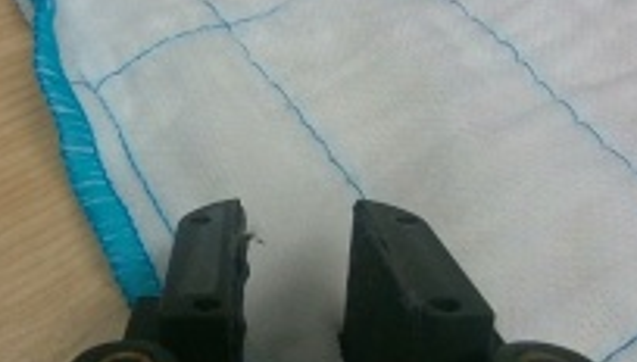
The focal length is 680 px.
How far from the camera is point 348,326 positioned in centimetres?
9.4

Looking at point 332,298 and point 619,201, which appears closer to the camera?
point 332,298

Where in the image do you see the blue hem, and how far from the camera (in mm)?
[70,126], 130 mm

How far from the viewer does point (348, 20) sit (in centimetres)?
15.5

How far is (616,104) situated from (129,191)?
98mm

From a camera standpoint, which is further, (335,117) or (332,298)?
(335,117)

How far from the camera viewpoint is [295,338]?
0.313 ft

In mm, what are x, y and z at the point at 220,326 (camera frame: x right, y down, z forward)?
(-11, 16, 72)

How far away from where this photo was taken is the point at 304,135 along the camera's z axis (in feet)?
0.443

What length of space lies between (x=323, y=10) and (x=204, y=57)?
0.097 ft

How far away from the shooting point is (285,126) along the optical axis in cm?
13.6

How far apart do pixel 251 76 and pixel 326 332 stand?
65 mm

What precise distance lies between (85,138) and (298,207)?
0.044 meters

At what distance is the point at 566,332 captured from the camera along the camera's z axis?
11.6cm

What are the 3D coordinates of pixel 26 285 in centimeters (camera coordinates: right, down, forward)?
(-5.0, 1.8, 11.1)

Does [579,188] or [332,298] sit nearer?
[332,298]

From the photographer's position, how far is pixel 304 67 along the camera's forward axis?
0.477 feet

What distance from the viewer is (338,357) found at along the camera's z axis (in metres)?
0.095
